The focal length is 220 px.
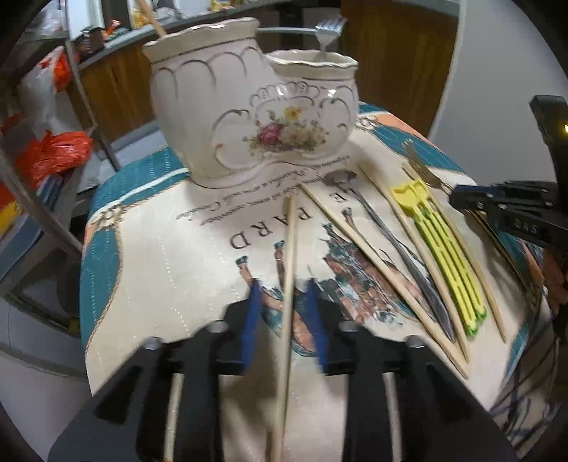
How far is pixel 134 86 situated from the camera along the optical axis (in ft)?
3.115

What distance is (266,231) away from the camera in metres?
0.153

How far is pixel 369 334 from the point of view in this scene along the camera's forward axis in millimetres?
72

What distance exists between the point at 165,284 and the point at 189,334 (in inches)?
1.55

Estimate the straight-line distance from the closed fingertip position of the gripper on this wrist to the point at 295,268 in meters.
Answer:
0.017

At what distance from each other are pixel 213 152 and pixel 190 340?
12.3 centimetres

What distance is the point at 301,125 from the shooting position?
153mm

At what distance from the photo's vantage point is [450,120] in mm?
286

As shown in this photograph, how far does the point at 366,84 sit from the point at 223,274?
68.9 centimetres

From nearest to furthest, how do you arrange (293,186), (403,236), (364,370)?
1. (364,370)
2. (403,236)
3. (293,186)

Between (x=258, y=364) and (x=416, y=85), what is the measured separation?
639 mm

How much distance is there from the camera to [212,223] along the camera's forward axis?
0.158m

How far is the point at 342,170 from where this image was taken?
19.2 cm

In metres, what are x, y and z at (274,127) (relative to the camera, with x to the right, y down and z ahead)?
(-0.005, -0.079, 0.150)

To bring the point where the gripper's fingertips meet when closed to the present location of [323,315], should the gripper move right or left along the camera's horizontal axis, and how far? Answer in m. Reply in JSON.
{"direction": "right", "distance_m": 0.019}

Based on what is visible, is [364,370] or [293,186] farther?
[293,186]

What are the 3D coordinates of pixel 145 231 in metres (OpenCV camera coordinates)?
(-0.112, -0.001, 0.155)

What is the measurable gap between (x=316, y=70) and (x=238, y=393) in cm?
20.6

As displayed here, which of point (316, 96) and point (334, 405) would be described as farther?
point (316, 96)

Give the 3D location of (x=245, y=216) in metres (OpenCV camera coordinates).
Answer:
(-0.026, -0.013, 0.162)

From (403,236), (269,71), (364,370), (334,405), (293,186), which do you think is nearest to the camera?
(364,370)

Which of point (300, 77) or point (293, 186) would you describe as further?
point (293, 186)

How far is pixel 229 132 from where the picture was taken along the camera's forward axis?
0.133 metres

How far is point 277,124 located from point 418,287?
0.504ft

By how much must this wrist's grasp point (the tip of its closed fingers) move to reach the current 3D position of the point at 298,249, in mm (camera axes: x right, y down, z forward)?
(12, -24, 13)

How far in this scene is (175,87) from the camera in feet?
0.331

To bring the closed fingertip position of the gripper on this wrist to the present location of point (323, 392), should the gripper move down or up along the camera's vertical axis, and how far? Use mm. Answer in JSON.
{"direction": "down", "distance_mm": 49}
